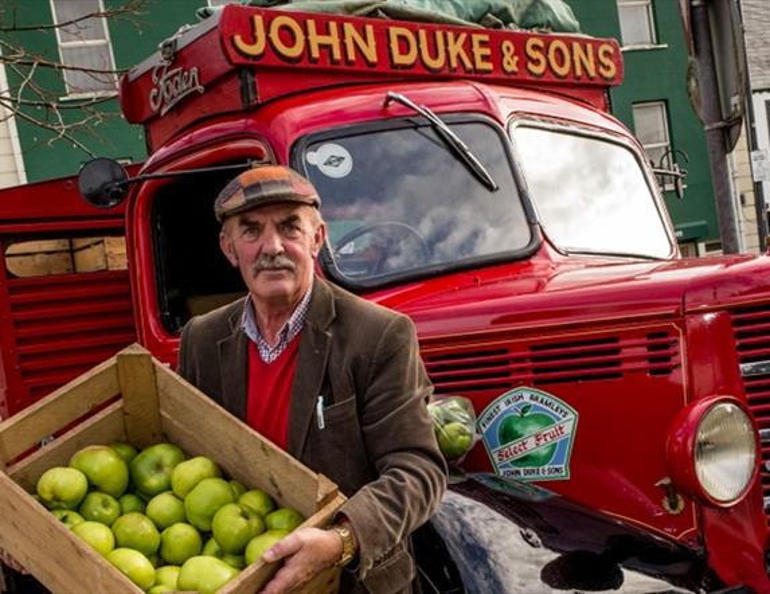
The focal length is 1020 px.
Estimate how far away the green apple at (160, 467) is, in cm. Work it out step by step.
Edge pixels: (131, 460), (184, 460)
Physical size ≈ 12.7 cm
Apparent size = 184 - 131 = 53 px
Depth = focal length · physical size / apparent size = 1020 · 12.7 / 53 = 244.4 cm
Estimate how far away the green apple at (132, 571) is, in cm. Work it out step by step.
Edge pixels: (111, 550), (153, 585)
Physical size ≈ 11.0 cm
Apparent size = √((153 - 111)² + (585 - 550)²) = 55 px
Depth = focal length · physical size / apparent size = 1020 · 11.0 / 55 = 204.0 cm
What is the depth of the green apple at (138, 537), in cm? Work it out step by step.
Edge pixels: (113, 534), (160, 534)
Physical size ≈ 10.1 cm
Apparent size = 160 - 113 = 47 px
Depth = focal length · physical size / apparent size = 1020 · 10.1 / 47 = 219.2 cm
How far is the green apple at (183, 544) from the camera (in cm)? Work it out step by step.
Edge pixels: (160, 544), (202, 544)
Physical size ≈ 9.3 cm
Apparent size = 202 - 160 = 42 px
Depth = focal length · physical size / apparent size = 1020 · 9.3 / 42 = 225.9 cm
